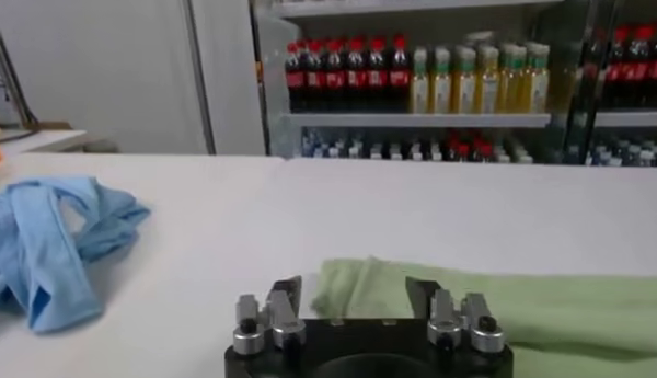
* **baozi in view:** false
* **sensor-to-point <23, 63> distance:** 2222 millimetres
